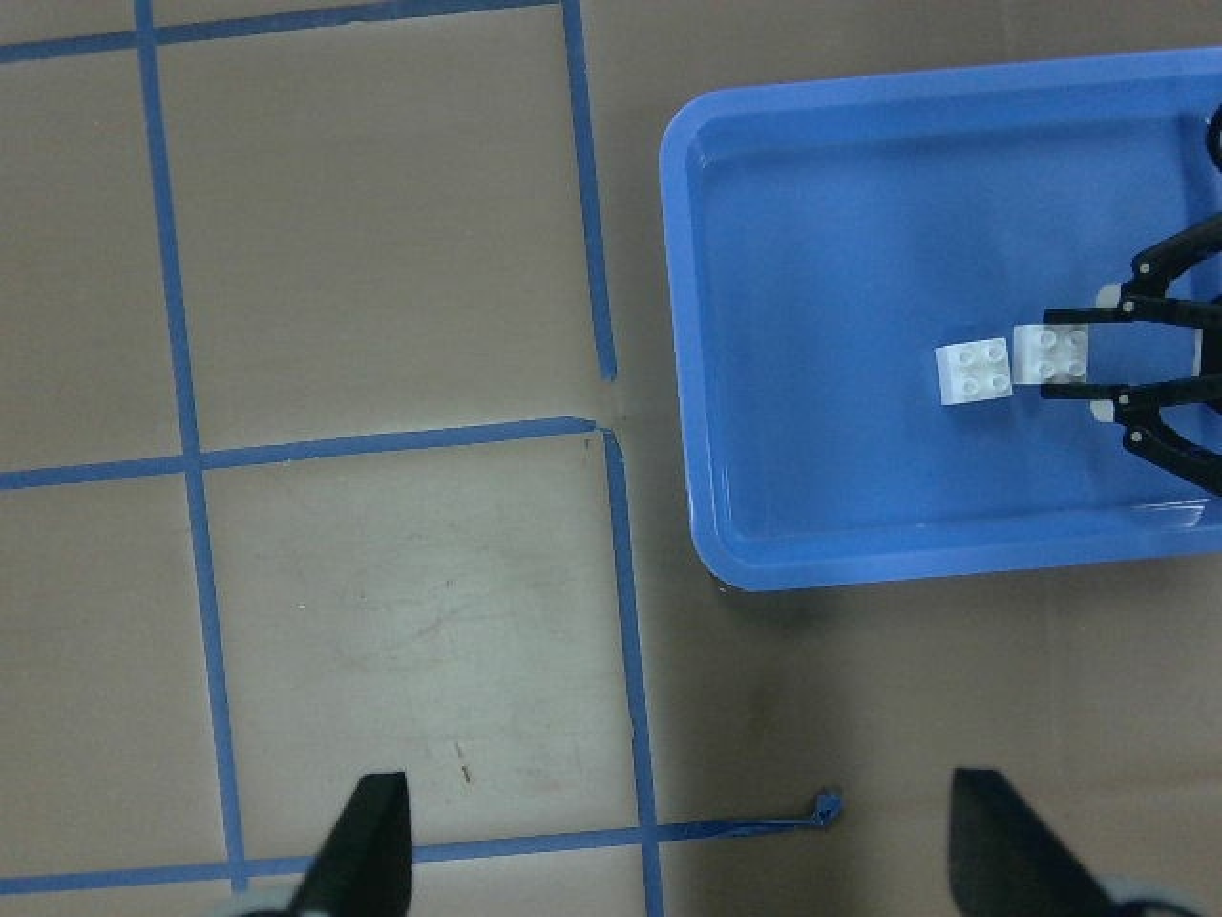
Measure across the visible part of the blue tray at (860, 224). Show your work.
Physical span ≈ 26.3 cm
Edge pixels: (937, 71), (979, 570)
Span in the image = √((979 − 937)² + (570 − 71)²) = 501 px
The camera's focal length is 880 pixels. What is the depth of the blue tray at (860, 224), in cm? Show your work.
Depth = focal length × physical span / span in the image = 880 × 26.3 / 501 = 46.2 cm
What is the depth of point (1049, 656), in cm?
50.6
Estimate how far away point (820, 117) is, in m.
0.473
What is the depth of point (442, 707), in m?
0.514
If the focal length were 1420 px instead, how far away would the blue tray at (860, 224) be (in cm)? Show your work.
Depth = focal length × physical span / span in the image = 1420 × 26.3 / 501 = 74.5 cm
